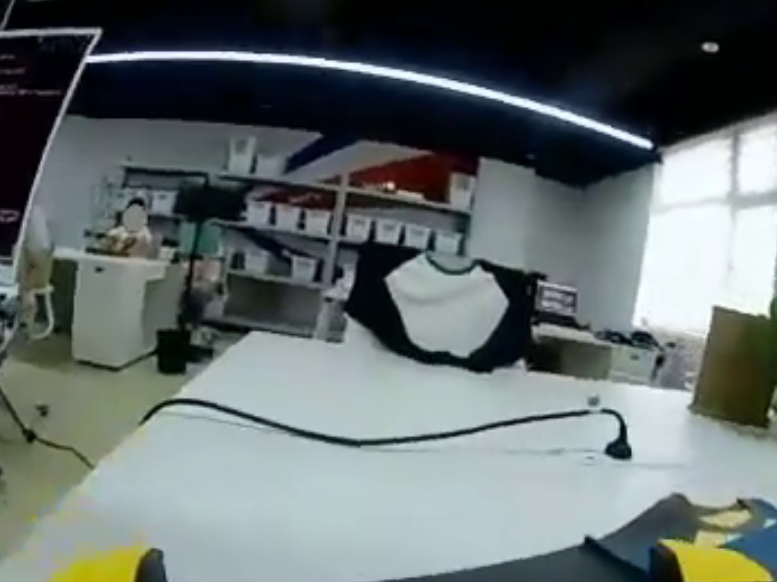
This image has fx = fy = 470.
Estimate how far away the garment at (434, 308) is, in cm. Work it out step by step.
Actual size: about 46.4 cm
Edges: (349, 293), (530, 325)
Size in the image = sqrt((530 - 349)^2 + (325 - 293)^2) = 184 px
Distance = focal length * actual size / size in the image = 470 * 46.4 / 184 = 118.5 cm
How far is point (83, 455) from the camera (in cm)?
161.7
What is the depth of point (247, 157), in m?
4.750
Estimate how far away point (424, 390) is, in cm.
74.8
